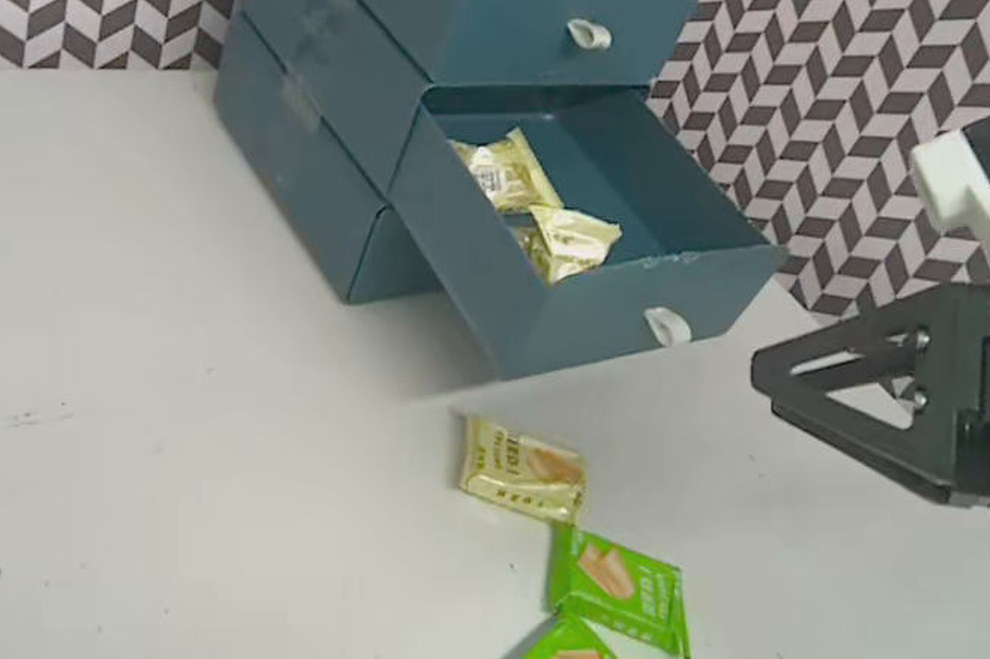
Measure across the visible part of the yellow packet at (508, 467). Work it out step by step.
True size ≈ 7.0 cm
Endpoints: (464, 451), (584, 495)
Size in pixels = √((584 - 464)² + (495 - 451)²) = 128 px
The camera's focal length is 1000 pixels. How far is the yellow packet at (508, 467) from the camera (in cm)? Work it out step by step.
Distance from the camera = focal length × true size / size in pixels = 1000 × 7.0 / 128 = 54.7 cm
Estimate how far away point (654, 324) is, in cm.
54.0
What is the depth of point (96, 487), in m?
0.473
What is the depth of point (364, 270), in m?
0.616
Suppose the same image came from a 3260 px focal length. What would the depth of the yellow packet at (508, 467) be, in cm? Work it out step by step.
Distance from the camera = focal length × true size / size in pixels = 3260 × 7.0 / 128 = 178.3 cm
